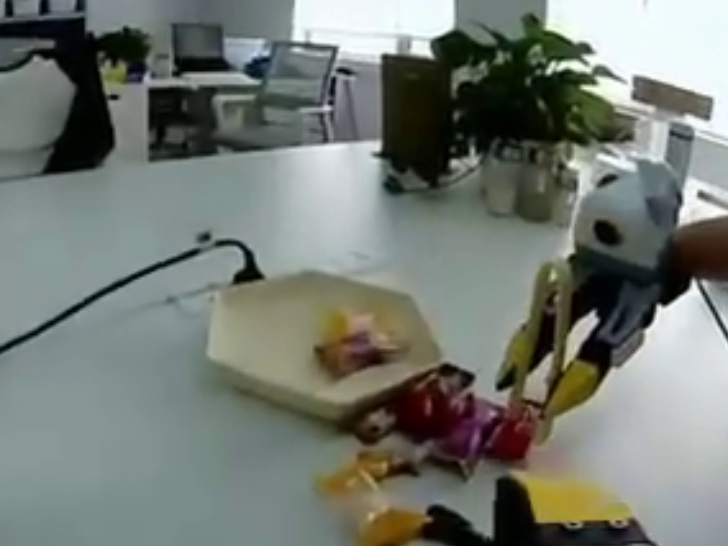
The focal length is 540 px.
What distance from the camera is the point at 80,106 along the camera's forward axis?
3.207ft

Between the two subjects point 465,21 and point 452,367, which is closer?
point 452,367

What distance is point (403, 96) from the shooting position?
1.161m

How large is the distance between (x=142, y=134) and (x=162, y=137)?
0.792m

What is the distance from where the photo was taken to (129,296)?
0.526 m

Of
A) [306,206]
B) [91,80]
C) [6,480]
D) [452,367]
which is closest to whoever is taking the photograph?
[6,480]

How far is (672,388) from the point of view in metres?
0.495

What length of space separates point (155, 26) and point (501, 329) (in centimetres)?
487.1

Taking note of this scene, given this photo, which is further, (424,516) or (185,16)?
(185,16)

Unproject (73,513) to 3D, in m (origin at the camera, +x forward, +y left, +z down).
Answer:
(0.270, 0.167, 0.152)

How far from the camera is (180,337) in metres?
0.473

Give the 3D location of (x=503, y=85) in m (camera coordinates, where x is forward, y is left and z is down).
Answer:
(0.937, -0.273, -0.333)

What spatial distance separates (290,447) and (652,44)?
2.485m

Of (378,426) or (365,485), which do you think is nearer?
(365,485)

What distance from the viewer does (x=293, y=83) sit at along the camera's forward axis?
280.2 centimetres

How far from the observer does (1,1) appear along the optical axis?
10.805 ft

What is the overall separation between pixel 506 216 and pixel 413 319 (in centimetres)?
51.0

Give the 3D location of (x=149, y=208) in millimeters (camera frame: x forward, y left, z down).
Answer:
(786, 330, -100)

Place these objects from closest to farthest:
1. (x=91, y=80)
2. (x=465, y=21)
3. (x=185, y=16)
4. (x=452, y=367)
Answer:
(x=452, y=367), (x=91, y=80), (x=465, y=21), (x=185, y=16)

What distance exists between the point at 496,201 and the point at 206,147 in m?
2.441

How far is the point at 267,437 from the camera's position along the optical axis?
0.374m

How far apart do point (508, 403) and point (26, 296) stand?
1.579 feet

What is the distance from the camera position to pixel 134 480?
309 millimetres
